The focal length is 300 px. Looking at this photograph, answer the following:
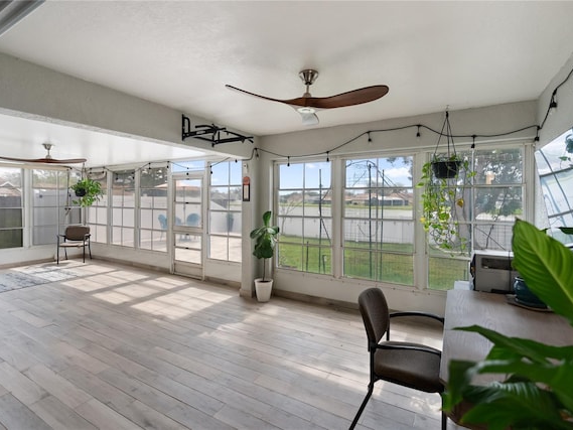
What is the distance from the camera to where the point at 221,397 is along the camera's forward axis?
2.23 meters

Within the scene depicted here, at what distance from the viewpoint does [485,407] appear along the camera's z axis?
57 centimetres

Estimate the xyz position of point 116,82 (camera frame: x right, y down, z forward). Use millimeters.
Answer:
(-1451, -1134, 2548)

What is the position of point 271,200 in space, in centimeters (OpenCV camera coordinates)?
(-24, -22, 466)

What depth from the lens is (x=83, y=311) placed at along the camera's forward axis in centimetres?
395

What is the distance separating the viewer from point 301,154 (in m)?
4.35

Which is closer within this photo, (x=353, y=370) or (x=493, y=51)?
(x=493, y=51)

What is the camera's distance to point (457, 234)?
3.41 meters

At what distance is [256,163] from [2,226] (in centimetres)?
627

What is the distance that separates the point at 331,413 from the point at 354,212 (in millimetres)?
2518

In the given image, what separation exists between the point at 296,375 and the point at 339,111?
269 centimetres

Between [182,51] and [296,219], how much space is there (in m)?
2.88

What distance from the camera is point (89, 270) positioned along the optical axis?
6329 millimetres

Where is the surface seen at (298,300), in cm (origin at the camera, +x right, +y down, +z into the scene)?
(18, 128, 447)

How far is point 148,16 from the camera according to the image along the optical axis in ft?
5.40

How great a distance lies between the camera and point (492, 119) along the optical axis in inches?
124

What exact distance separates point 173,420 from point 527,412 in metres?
2.11

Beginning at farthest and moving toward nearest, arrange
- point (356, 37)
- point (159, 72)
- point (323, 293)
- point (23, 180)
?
point (23, 180), point (323, 293), point (159, 72), point (356, 37)

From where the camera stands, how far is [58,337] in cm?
319

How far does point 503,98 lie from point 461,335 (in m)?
2.61

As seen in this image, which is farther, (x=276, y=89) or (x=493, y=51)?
(x=276, y=89)

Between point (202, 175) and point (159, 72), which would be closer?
point (159, 72)

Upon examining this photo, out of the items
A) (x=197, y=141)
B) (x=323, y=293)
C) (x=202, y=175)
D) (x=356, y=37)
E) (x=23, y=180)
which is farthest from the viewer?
(x=23, y=180)
